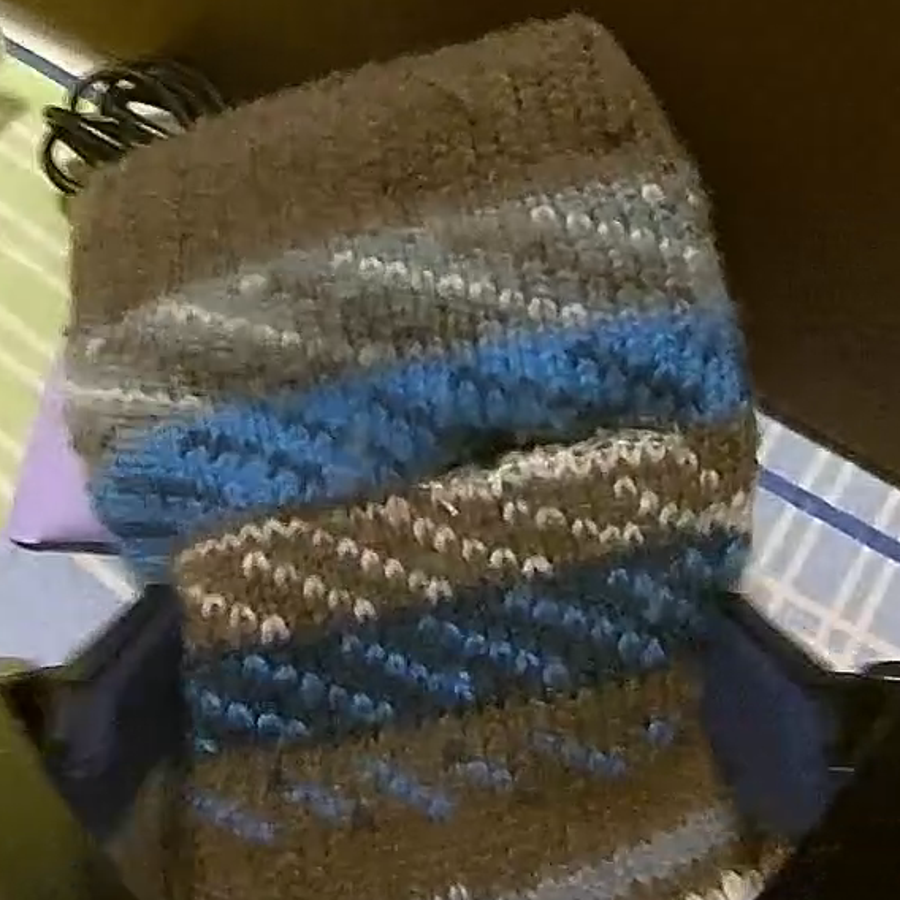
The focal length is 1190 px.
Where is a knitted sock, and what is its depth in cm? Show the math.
Position in the image: (409, 382)
Endpoints: (174, 580), (753, 454)
Span in the image = √((753 − 174)² + (580 − 454)²) = 593 px
Physical span ≈ 7.5 cm
Distance from the camera = focal length × physical span / span in the image = 1190 × 7.5 / 593 = 15.1 cm
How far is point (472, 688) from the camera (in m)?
0.141
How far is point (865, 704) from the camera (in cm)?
9.4
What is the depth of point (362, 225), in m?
0.149
